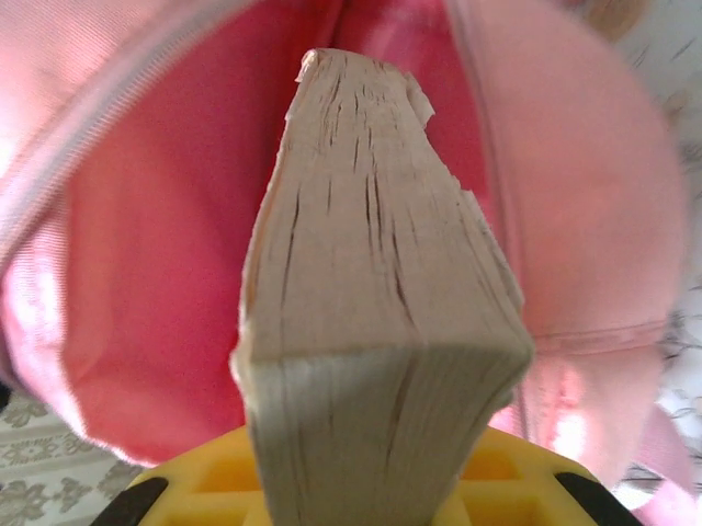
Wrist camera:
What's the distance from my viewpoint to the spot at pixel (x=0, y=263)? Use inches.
5.3 inches.
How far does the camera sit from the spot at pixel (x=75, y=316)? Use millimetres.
155 millimetres.
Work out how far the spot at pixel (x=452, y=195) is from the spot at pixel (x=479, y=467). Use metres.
0.045 metres.
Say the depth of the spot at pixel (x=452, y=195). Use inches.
2.6 inches.
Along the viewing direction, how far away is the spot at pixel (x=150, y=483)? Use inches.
2.4 inches.
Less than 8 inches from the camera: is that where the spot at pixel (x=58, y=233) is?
Yes.
